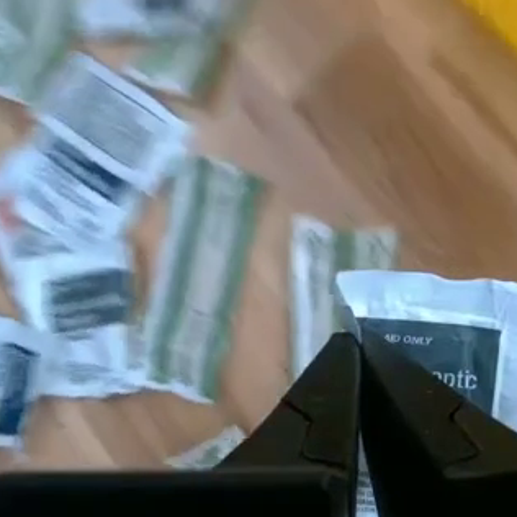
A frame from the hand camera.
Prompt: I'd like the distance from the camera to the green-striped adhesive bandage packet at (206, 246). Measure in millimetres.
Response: approx. 185 millimetres

